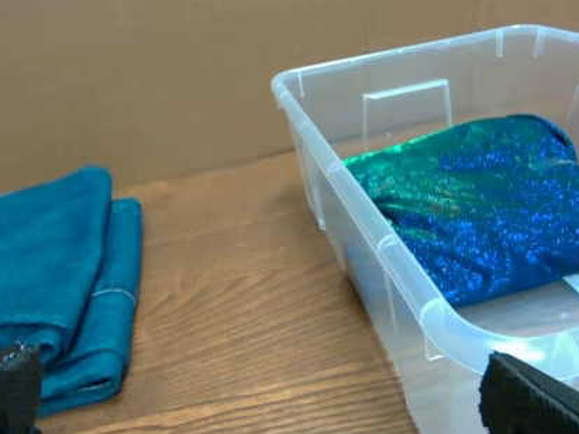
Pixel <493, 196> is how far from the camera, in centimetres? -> It's roughly 36.3 cm from the lens.
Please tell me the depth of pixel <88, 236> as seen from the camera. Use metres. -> The camera is 0.406 m from pixel <88, 236>.
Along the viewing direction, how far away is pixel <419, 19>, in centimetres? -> Roughly 58.9 cm from the viewpoint.
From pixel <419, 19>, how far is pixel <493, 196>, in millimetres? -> Straight line: 328 mm.
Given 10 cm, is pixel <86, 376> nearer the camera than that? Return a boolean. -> false
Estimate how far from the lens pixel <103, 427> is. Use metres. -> It's about 0.284 m away.
